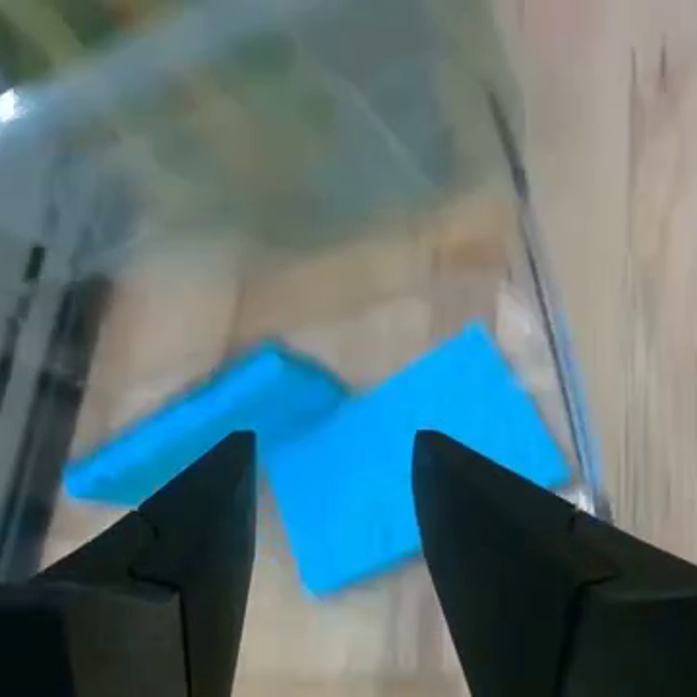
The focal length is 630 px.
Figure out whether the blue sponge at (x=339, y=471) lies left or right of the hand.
right
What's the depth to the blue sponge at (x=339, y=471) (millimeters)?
229 millimetres
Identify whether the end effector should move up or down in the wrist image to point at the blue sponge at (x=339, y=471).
down
